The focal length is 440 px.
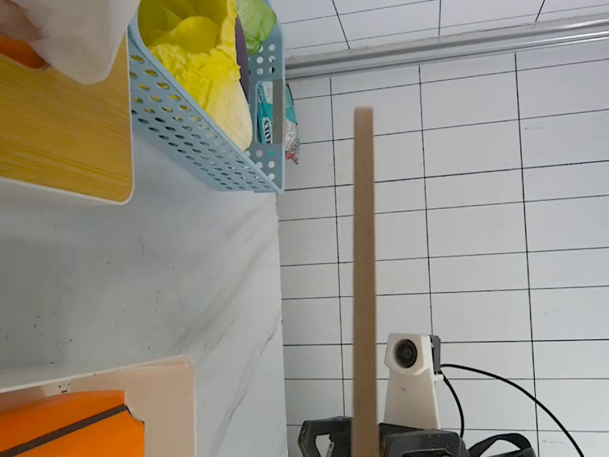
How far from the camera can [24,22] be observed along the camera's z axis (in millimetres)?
190

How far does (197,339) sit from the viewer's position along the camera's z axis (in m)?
0.499

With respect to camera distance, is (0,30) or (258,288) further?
(258,288)

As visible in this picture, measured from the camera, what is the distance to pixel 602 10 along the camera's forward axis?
72.2 cm

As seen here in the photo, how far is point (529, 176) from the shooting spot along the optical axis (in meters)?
0.752

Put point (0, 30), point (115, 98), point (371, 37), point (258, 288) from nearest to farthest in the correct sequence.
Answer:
point (0, 30) → point (115, 98) → point (258, 288) → point (371, 37)

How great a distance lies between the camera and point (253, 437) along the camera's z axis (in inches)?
24.79

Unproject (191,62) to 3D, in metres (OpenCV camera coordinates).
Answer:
(-0.079, -0.110, 0.336)

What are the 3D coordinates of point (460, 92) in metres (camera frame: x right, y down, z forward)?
(0.283, -0.224, 0.798)

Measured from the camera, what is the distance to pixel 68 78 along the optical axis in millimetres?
214

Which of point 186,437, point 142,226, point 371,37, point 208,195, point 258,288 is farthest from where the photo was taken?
point 371,37

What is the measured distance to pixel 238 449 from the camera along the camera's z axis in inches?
22.76

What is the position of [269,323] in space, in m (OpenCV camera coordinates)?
(-0.054, 0.148, 0.725)

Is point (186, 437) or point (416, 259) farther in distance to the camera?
point (416, 259)

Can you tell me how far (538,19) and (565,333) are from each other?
0.497m

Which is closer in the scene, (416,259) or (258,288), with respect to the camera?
(258,288)

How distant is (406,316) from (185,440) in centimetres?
55.7

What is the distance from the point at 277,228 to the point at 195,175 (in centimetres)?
30.0

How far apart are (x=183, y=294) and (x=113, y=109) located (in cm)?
26.5

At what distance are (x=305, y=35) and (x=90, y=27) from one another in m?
0.638

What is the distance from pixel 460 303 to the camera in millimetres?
762

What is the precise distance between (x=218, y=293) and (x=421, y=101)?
19.81 inches

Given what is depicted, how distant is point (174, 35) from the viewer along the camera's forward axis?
344 mm
